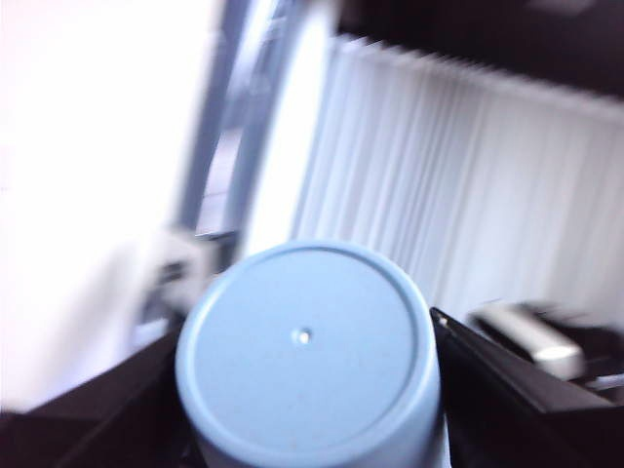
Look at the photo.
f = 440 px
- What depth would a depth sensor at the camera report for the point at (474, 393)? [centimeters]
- 10.2 centimeters
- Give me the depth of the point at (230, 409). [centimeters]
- 8.8 centimeters
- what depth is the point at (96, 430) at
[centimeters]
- 7.6 centimeters
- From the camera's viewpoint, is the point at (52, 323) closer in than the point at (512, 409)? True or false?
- false
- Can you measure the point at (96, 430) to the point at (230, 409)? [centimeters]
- 2.4 centimeters
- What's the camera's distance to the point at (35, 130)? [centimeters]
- 95.4 centimeters
